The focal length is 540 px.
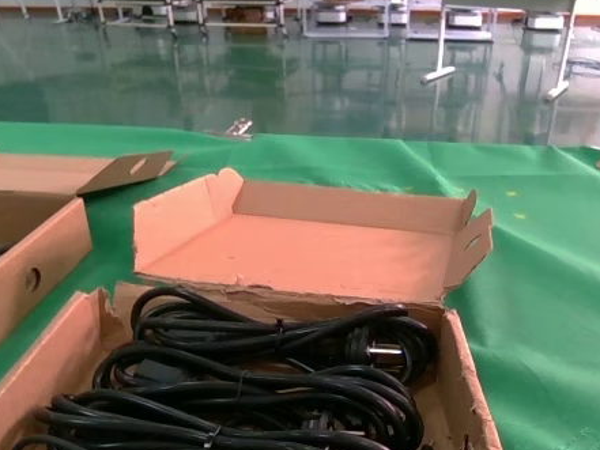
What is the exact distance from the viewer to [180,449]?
0.268 m

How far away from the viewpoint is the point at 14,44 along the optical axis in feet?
15.345

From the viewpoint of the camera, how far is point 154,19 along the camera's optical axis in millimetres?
5184

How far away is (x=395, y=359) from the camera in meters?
0.306

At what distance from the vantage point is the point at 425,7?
449.8 cm

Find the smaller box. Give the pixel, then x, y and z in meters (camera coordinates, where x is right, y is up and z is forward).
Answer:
[0, 276], at (-0.207, -0.037, 0.383)

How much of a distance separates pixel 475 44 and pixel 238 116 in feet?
6.769

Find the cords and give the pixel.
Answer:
(259, 400)

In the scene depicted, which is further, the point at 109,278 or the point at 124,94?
the point at 124,94

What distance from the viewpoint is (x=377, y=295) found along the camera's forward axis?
15.42 inches

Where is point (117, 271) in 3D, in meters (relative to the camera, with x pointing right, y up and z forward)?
(-0.155, -0.040, 0.467)

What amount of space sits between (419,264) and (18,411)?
0.299 m

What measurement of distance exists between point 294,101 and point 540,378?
3040 millimetres

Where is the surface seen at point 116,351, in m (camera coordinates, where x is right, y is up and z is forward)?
(-0.116, -0.081, 0.343)

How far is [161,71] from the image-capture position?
3.935m

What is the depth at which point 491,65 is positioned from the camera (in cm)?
357.0

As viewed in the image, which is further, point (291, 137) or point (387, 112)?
point (387, 112)

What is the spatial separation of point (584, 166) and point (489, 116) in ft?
7.758

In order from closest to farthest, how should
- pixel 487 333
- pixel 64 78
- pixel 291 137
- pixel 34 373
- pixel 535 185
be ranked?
pixel 34 373, pixel 487 333, pixel 535 185, pixel 291 137, pixel 64 78
